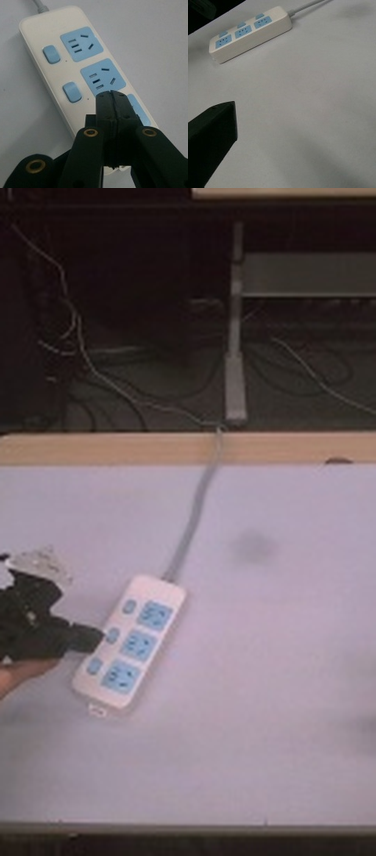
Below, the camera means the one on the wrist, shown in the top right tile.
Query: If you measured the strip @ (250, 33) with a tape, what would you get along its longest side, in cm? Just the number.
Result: 16.3
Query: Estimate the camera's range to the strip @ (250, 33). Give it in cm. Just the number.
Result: 31.0
